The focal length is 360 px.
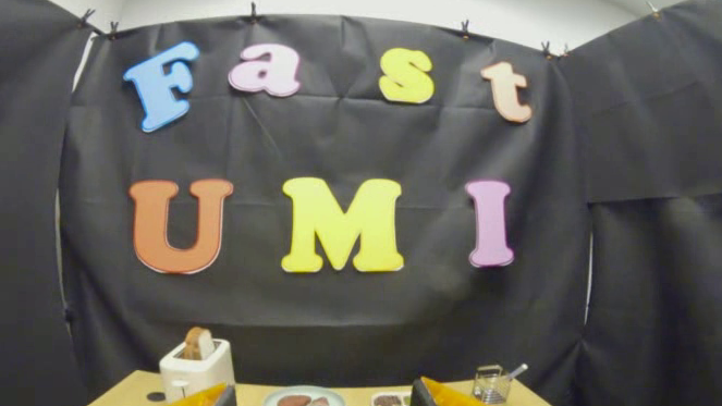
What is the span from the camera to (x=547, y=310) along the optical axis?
1063mm

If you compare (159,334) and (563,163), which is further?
(563,163)

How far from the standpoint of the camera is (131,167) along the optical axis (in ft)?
3.067

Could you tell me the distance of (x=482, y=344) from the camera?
1.010 meters

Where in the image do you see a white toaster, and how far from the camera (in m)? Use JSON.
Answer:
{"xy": [196, 367], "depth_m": 0.599}

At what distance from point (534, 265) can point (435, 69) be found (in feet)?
2.737

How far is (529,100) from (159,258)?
1.412 metres

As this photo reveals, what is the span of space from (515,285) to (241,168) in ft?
3.129

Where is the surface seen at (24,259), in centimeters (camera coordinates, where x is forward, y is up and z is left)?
(66.2, -13.7, 94.6)

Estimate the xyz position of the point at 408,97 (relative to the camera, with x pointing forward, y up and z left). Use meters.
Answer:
(1.127, 0.402, -0.162)

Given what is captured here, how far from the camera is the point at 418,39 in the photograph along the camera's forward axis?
1177 mm

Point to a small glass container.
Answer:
(491, 384)

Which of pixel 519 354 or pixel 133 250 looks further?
pixel 519 354

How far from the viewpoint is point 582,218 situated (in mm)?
1128

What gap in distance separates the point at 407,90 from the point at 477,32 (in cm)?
49.9

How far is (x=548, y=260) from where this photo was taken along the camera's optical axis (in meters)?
1.102

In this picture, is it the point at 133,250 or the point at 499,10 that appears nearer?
the point at 133,250

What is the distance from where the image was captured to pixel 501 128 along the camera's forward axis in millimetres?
1166

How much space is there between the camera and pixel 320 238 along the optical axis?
0.989 meters
